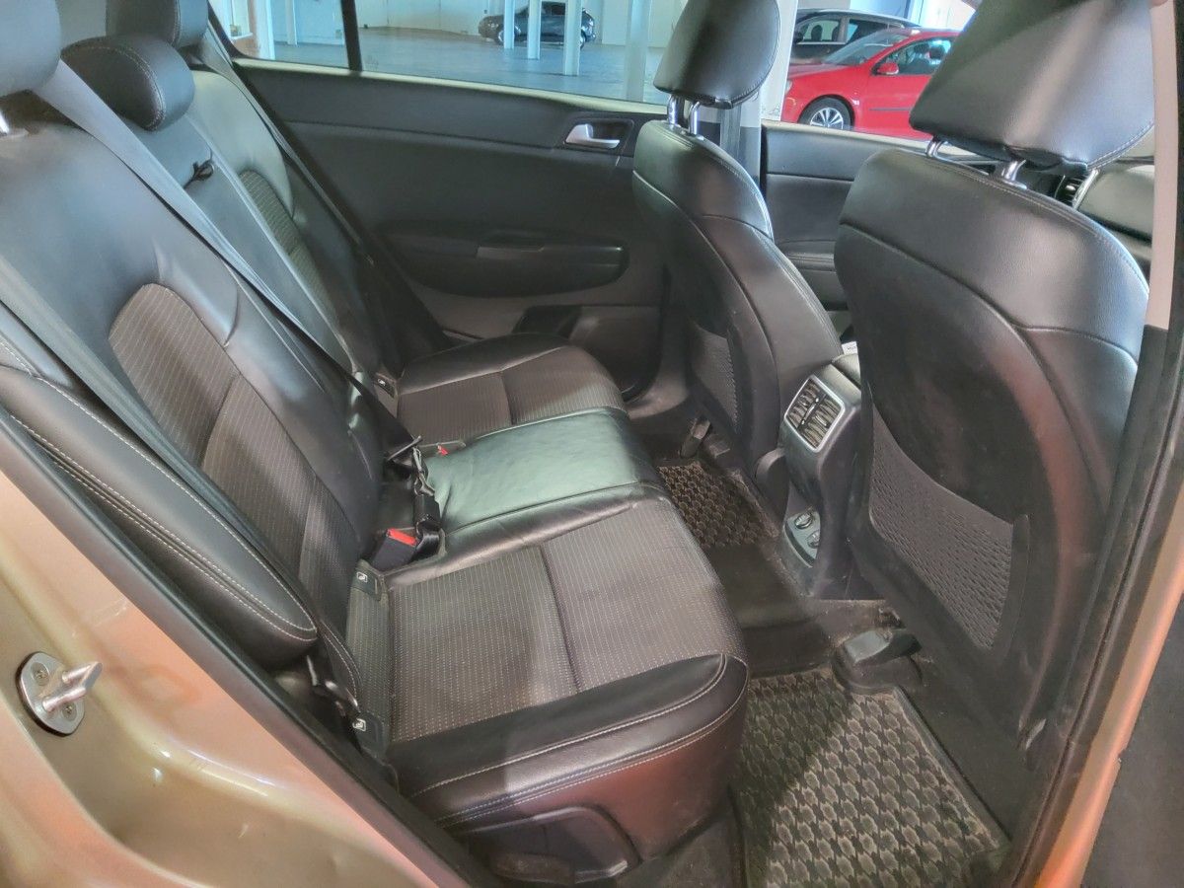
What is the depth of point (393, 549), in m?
1.194
